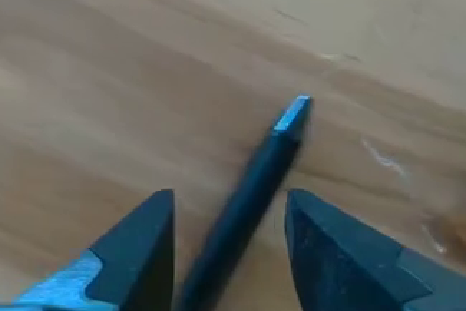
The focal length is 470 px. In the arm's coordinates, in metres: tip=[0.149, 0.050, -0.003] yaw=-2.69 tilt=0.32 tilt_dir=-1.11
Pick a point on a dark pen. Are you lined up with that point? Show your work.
Dark pen: pixel (254, 188)
Spot straight below the gripper: (236, 202)
Error right in the picture ≈ 0.004 m
Error up in the picture ≈ 0.004 m
Picture right, in the arm's axes = (cos(yaw), sin(yaw)) = (cos(-2.69), sin(-2.69)) = (-0.900, -0.436)
Picture up, in the arm's axes = (-sin(yaw), cos(yaw)) = (0.436, -0.900)
Move = error right × picture right + error up × picture up = 0.004 × (-0.900, -0.436) + 0.004 × (0.436, -0.900) = (-0.002, -0.005) m
Goal = tip + move = (0.149, 0.050) + (-0.002, -0.005) = (0.147, 0.045) m
Distance to move = √((-0.002)² + (-0.005)²) = 0.005 m
Lined up (within 0.02 m)? 0.005 < 0.02, so yes
